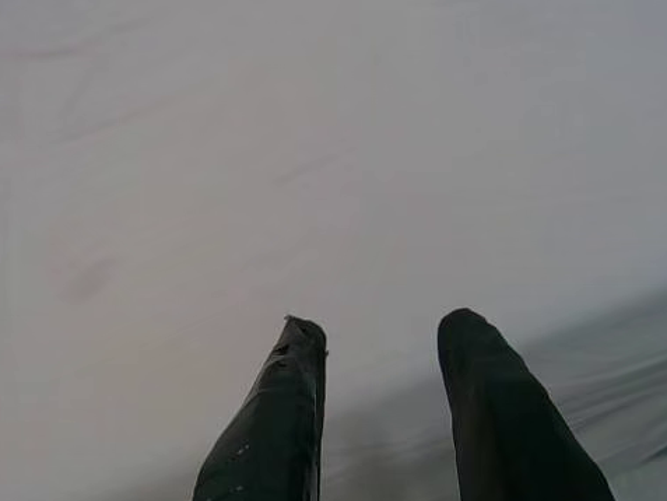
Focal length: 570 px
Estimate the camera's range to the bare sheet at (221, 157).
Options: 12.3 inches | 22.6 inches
12.3 inches
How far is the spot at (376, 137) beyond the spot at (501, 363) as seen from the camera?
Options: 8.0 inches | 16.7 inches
8.0 inches
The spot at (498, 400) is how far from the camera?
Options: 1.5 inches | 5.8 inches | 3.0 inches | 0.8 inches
3.0 inches
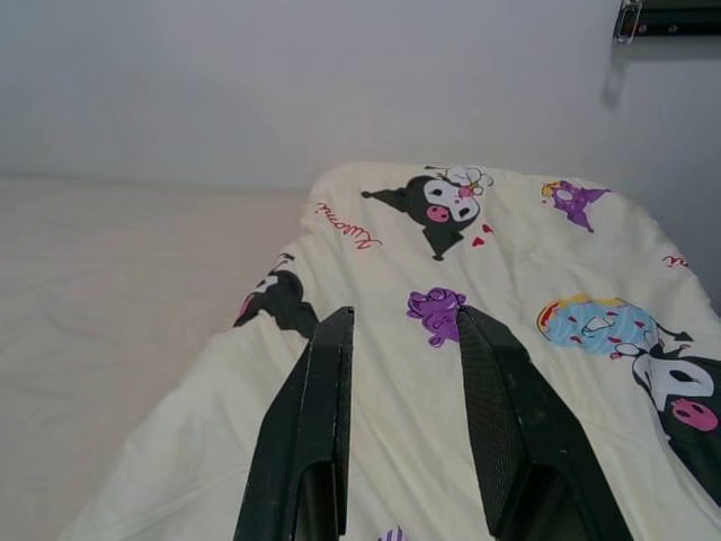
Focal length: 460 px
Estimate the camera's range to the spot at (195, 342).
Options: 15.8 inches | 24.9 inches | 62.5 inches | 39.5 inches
24.9 inches
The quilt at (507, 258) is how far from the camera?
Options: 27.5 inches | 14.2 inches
27.5 inches
